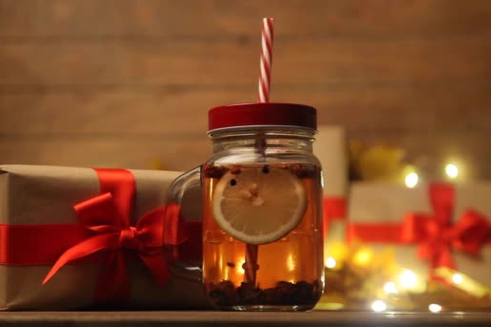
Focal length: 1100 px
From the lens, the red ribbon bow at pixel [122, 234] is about 0.70 meters away.
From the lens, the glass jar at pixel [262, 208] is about 0.66 meters away.
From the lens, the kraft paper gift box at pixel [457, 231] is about 1.09 meters away.
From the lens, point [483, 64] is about 1.28 meters away.
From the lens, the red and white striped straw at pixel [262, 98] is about 0.69 meters away.
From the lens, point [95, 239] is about 0.69 meters away.
